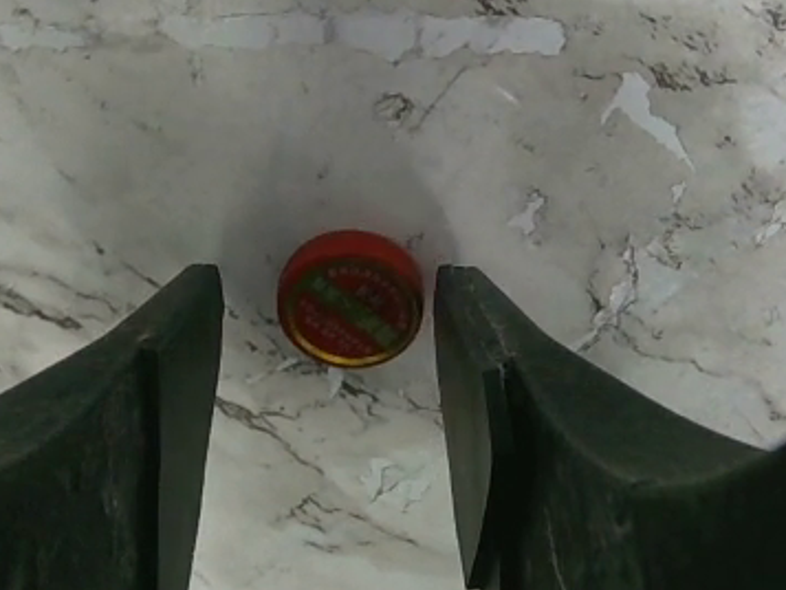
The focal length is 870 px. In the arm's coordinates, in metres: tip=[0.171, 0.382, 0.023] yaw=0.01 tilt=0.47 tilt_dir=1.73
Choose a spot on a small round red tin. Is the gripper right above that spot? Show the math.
Small round red tin: at (351, 298)
Where the gripper would land: (327, 279)
Gap right in the image ~ 0.004 m
Gap up in the image ~ -0.003 m
Image right, in the arm's axes = (cos(yaw), sin(yaw)) = (cos(0.01), sin(0.01)) = (1.000, 0.010)
Image up, in the arm's axes = (-sin(yaw), cos(yaw)) = (-0.010, 1.000)
Move = gap right * image right + gap up * image up = 0.004 * (1.000, 0.010) + (-0.003) * (-0.010, 1.000) = (0.004, -0.003) m
Target = tip + move = (0.171, 0.382) + (0.004, -0.003) = (0.175, 0.379) m
Length of the move = sqrt(0.004**2 + (-0.003)**2) = 0.005 m
Lined up (within 0.02 m)? 0.005 < 0.02, so yes
